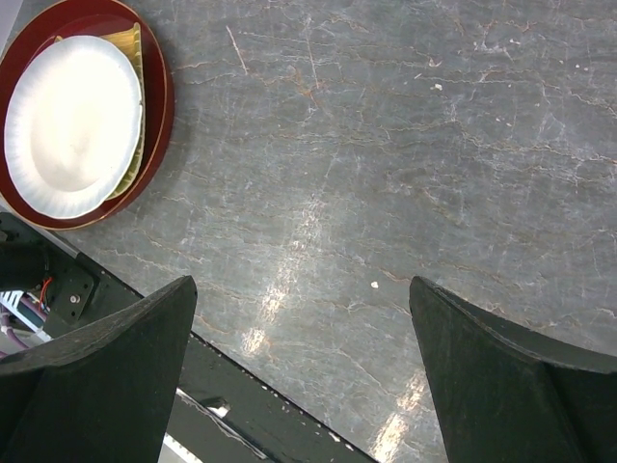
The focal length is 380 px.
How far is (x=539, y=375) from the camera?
0.067 m

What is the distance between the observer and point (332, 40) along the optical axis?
0.401 metres

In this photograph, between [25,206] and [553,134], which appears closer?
[553,134]

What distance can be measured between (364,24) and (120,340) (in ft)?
1.318

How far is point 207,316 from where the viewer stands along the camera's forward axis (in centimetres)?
42.7

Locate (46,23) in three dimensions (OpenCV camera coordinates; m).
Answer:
(-0.350, -0.281, 0.503)

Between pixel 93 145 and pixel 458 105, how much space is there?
1.349 feet

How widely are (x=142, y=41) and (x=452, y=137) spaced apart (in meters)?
0.378

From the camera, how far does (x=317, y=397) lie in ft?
1.260

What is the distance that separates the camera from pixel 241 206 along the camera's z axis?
422mm

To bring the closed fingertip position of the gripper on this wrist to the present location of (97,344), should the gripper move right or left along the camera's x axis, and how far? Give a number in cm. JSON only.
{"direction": "left", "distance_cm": 4.4}

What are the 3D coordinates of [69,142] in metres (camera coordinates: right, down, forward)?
(-0.291, -0.110, 0.458)

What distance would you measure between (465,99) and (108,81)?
1.268 ft

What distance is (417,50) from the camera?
373mm

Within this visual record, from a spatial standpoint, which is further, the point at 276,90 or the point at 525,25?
the point at 276,90

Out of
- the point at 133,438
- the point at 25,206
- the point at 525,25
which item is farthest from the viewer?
the point at 25,206

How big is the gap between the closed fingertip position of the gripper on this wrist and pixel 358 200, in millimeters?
246

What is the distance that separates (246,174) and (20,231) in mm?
338

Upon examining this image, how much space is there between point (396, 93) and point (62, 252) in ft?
1.502

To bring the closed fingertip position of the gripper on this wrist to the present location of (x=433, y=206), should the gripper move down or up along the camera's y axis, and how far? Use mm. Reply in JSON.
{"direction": "up", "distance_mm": 45}

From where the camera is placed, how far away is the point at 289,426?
38.9 cm

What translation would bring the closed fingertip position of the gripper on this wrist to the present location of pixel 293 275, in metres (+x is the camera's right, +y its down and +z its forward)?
(-0.012, 0.025, 0.250)

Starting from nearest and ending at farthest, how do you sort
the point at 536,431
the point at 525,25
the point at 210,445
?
1. the point at 536,431
2. the point at 525,25
3. the point at 210,445

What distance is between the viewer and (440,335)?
0.380 feet

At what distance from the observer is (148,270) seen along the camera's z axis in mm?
454

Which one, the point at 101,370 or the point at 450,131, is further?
the point at 450,131

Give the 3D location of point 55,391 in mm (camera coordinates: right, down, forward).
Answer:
(-44, 28, 66)
